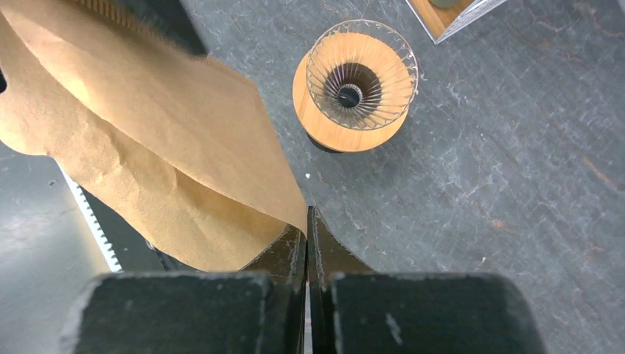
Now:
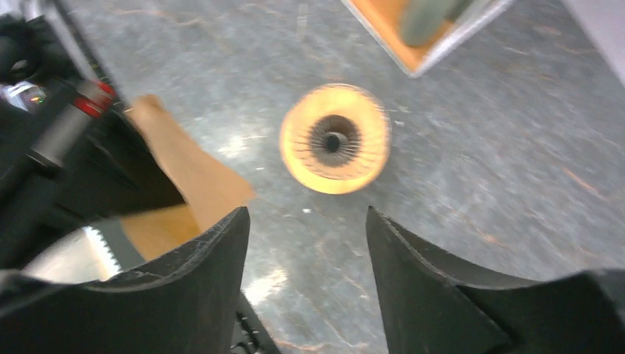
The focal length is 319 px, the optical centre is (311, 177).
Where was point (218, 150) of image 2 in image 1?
hidden
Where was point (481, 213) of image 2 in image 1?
[492, 196]
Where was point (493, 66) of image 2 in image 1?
[523, 41]
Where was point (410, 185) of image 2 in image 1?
[422, 159]
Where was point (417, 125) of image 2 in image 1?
[435, 96]
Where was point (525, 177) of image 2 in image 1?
[542, 163]
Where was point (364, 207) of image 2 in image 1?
[370, 178]
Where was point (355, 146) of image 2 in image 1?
[375, 101]
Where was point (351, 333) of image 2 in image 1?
hidden
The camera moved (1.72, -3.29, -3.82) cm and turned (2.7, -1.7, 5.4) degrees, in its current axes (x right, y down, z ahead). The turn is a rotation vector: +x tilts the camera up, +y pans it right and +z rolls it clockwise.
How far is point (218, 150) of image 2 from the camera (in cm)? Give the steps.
Same point in image 1: hidden, so can't triangulate
Depth by eye ~ 50.4 cm
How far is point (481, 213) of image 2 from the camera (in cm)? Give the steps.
Same point in image 1: (492, 196)
Lens distortion: small
Without the rotation = (492, 196) rotated by (-2.7, 1.7, -5.4) degrees = (507, 194)
Shift in x = 507 - 481 = 26 px
Pixels from centre = 507 - 311 = 196 px
Depth = (focal length * move right - pixels from centre * move ahead) / shift = (319 * 1.72 - 196 * (-3.82)) / 26 = (548.68 - (-748.72)) / 26 = 1297.4 / 26 = 49.9 cm
